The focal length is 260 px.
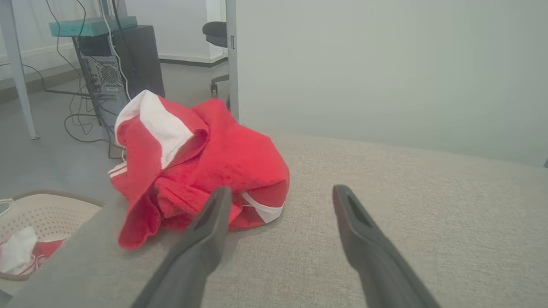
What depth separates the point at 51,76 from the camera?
217.2 cm

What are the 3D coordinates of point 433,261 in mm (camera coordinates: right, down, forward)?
(161, 109, 241)

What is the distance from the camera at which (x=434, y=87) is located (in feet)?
2.30

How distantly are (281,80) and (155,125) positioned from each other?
1.831ft

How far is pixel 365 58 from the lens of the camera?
2.353 feet

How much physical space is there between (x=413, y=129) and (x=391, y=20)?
12.28 inches

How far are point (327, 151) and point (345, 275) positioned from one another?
0.25 meters

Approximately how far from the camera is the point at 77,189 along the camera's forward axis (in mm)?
986

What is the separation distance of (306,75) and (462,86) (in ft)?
1.41

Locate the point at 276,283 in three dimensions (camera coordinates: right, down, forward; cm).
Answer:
(0.2, 11.9, 22.6)

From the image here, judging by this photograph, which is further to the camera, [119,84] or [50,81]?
[50,81]

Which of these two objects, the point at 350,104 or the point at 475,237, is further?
the point at 350,104

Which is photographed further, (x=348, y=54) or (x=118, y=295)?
(x=348, y=54)

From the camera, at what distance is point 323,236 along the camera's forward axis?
271 millimetres

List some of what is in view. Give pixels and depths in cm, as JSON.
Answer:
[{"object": "grey table", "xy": [449, 226], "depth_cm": 28.2}, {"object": "cream basket", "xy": [50, 213], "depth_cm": 70.1}, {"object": "crumpled red-and-white garment", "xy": [213, 157], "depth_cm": 23.3}]

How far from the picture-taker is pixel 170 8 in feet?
9.23

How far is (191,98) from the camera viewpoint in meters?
2.01

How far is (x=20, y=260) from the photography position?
571 millimetres
